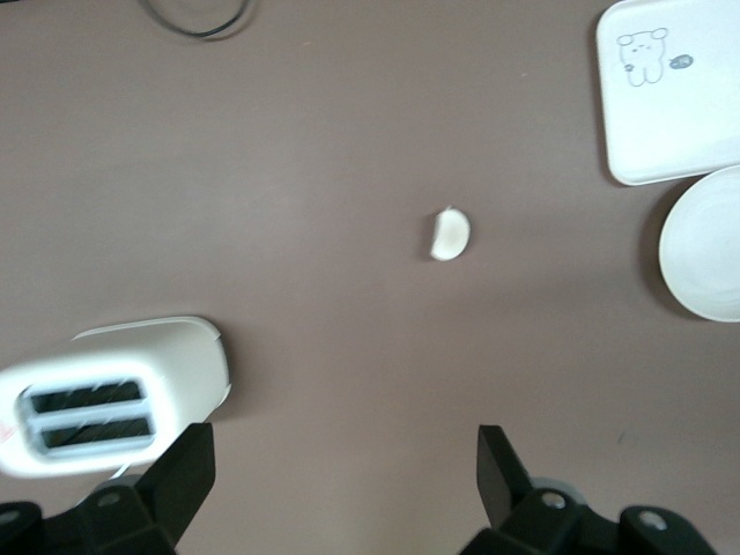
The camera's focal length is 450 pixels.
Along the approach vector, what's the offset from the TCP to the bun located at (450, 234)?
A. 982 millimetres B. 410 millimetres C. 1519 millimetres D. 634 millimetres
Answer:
B
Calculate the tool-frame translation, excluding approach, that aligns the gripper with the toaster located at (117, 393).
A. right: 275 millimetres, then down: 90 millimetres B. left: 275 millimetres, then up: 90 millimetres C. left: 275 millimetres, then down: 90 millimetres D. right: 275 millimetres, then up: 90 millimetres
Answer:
C
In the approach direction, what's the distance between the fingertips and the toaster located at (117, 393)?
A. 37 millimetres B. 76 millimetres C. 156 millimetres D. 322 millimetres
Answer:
D
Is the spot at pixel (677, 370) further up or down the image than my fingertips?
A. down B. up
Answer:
B
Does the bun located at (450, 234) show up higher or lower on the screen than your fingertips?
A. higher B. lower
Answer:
A
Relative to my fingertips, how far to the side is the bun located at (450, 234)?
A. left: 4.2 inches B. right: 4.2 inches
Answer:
B
